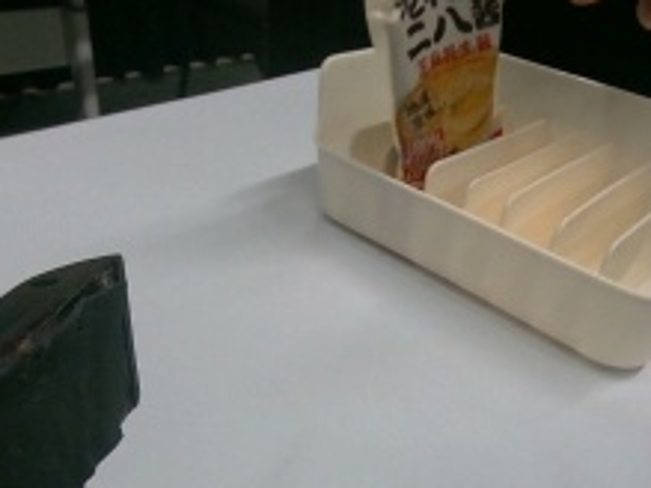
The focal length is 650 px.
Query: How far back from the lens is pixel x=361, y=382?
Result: It's roughly 28.1 cm from the lens.
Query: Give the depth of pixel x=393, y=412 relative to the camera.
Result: About 26.7 cm.
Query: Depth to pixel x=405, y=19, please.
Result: Depth: 30.6 cm.
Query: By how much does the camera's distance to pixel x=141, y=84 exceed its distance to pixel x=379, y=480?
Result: 218.2 cm behind.
